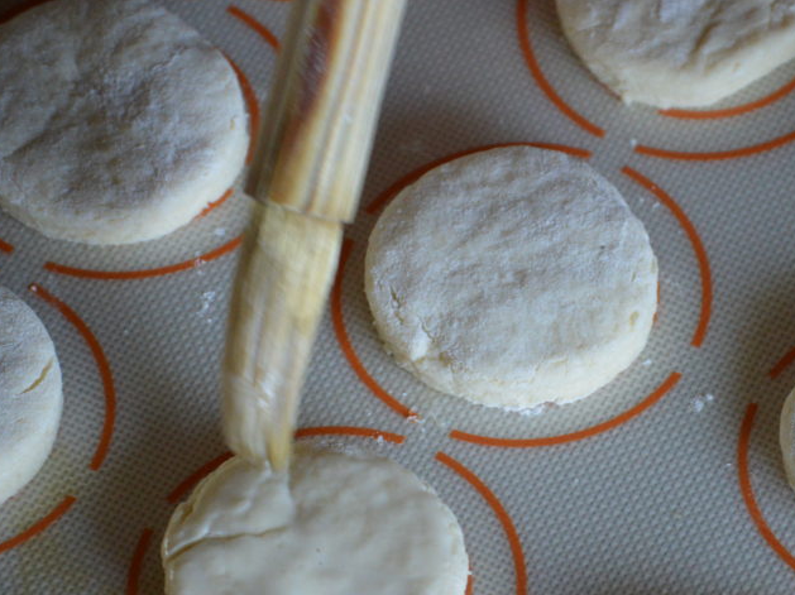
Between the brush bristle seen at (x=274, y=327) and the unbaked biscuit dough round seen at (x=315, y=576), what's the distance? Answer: About 6.5 cm
